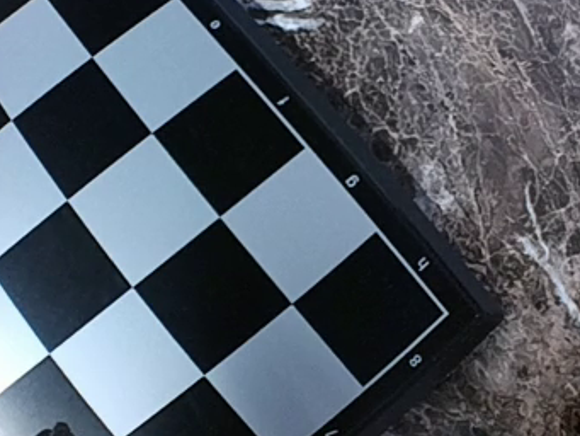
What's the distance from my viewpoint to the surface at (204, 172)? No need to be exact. 16 centimeters.
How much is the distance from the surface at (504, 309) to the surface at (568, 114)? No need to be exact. 8 centimeters.
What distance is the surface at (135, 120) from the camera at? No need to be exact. 16 centimeters.
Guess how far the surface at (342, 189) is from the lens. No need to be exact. 17 centimeters.
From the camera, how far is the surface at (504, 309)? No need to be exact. 18 centimeters.
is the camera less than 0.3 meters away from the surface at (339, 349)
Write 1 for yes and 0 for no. 1
